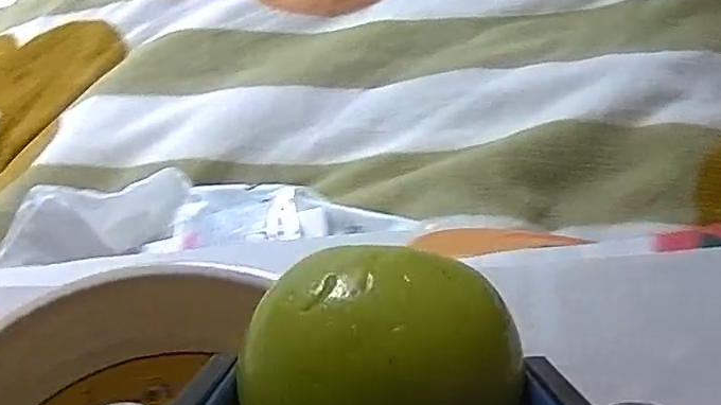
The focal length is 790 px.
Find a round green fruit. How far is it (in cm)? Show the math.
Pixel: (376, 358)
Edge pixels: (239, 391), (521, 391)
Apparent size = 521 − 239 = 282 px
Physical size ≈ 4.4 cm
Depth = focal length × physical size / apparent size = 790 × 4.4 / 282 = 12.3 cm
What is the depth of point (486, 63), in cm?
55.7
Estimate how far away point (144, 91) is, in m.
0.61
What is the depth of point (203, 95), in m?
0.59
